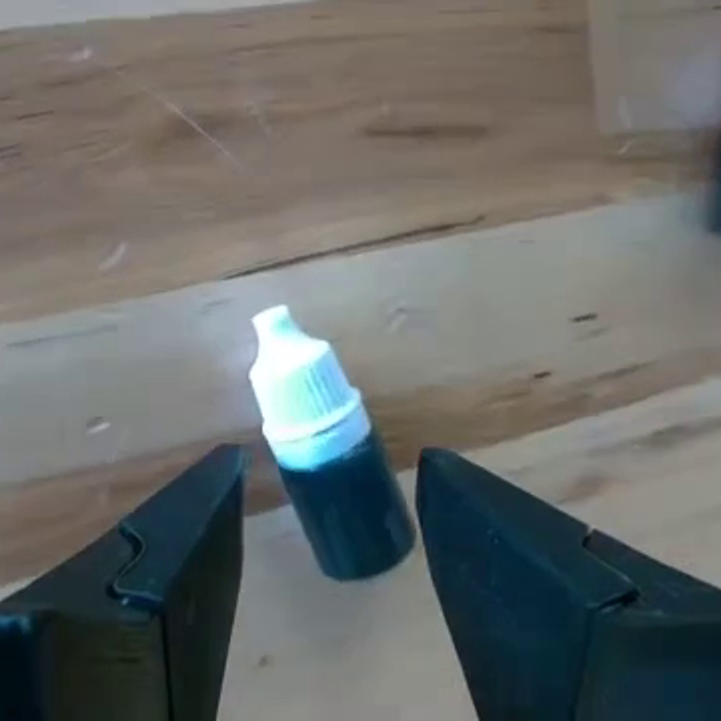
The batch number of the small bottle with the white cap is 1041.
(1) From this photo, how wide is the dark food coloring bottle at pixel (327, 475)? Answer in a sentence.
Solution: The width of the dark food coloring bottle at pixel (327, 475) is 1.7 centimeters.
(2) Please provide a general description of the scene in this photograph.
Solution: A small dark bottle with a white ribbed cap is positioned on a surface of light and brown wood-grained planks. Two dark gripper jaws extend from the lower corners of the view, one on either side of the bottle. Partly visible objects appear at the right edge, and a pale area lies along the top edge.
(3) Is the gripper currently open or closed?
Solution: The gripper is open.
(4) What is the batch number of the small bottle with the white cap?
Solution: 1041
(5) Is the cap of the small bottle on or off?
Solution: The cap is on.
